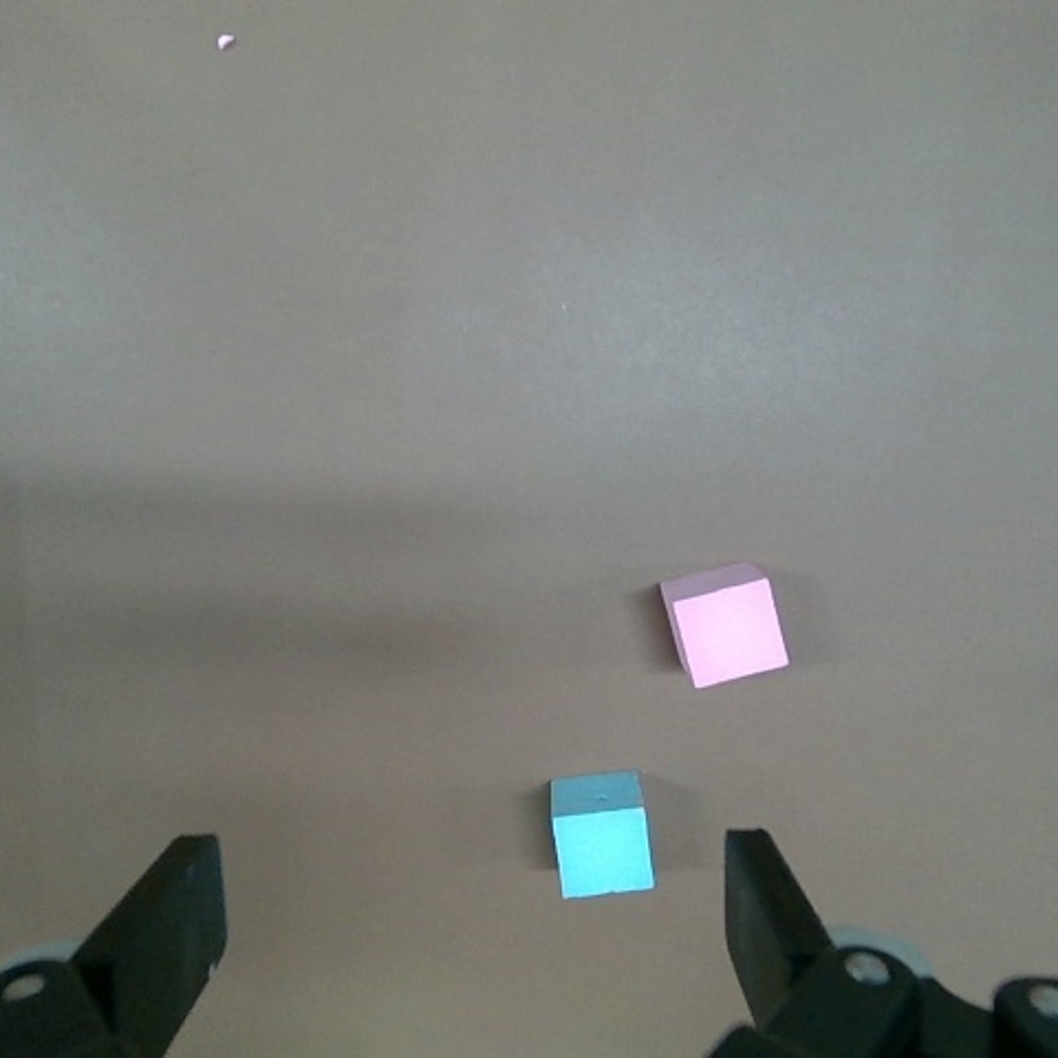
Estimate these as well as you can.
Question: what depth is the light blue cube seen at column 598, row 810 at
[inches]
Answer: Depth: 22.4 inches.

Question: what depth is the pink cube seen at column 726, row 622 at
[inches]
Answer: Depth: 21.2 inches.

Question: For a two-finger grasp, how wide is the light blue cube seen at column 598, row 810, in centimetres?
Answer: Roughly 6.0 centimetres.

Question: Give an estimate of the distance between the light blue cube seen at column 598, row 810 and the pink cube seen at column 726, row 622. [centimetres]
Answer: I get 15.3 centimetres.

